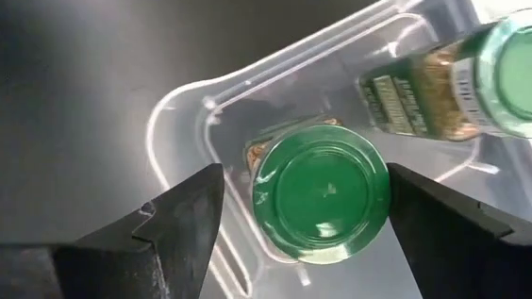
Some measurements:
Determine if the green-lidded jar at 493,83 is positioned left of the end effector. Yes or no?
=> no
